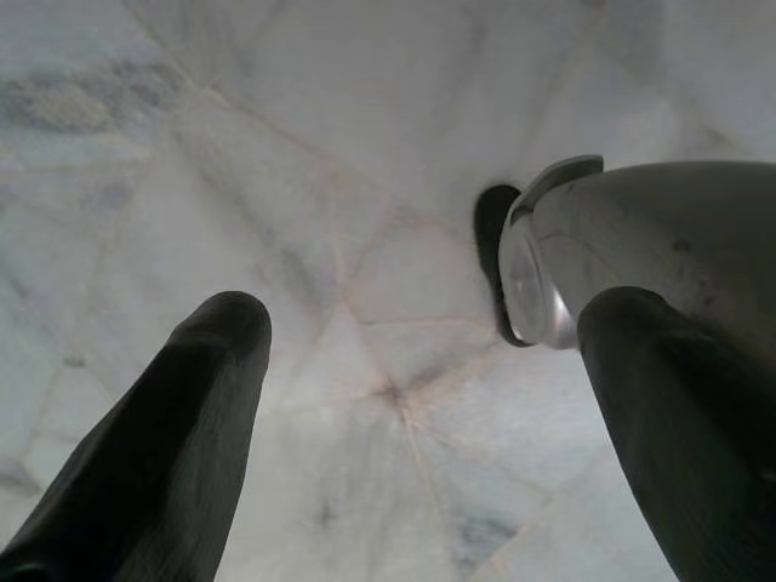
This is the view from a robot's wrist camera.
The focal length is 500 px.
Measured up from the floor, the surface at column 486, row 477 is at 0.0 centimetres.
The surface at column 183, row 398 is 52.3 centimetres above the floor.
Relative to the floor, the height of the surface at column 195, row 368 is 51.7 centimetres.
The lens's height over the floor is 58.1 centimetres.
